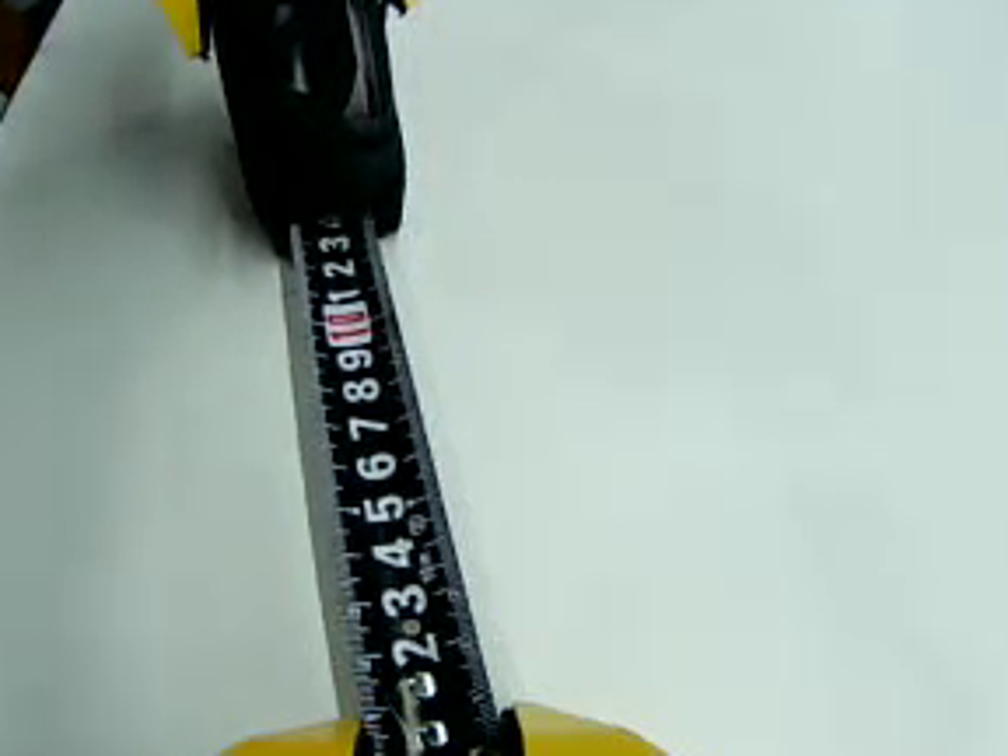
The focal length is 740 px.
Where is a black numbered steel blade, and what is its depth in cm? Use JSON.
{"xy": [400, 614], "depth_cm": 13.3}
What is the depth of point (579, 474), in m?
0.161
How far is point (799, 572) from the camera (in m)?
0.142
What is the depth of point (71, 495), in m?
0.164
